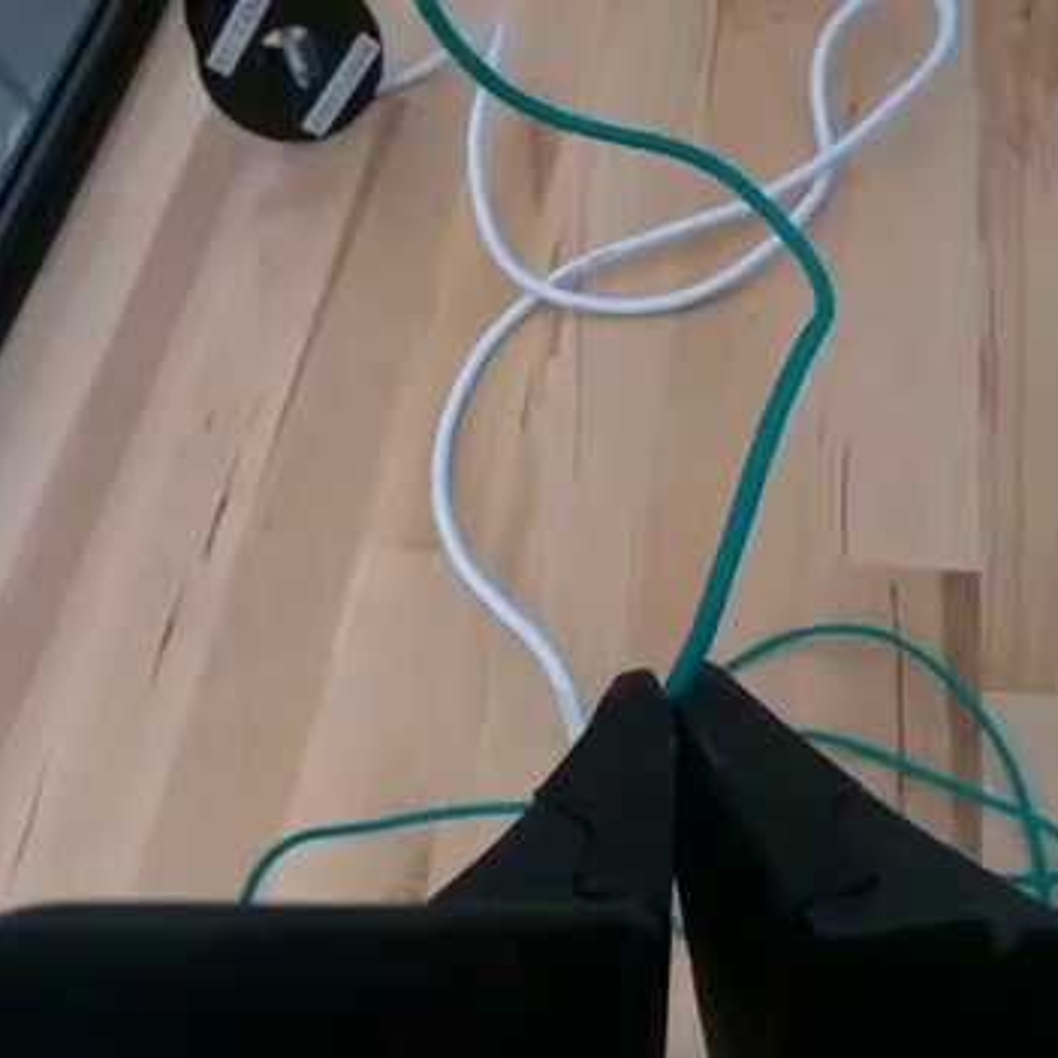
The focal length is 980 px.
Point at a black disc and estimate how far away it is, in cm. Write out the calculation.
Position in the image: (287, 49)
Opposite edges: (200, 70), (381, 70)
Span in pixels = 381 − 200 = 181 px
True span ≈ 6.5 cm
Depth = focal length × true span ÷ span in pixels = 980 × 6.5 ÷ 181 = 35.2 cm
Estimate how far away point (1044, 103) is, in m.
0.304
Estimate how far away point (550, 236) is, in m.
0.332
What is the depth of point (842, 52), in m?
0.336
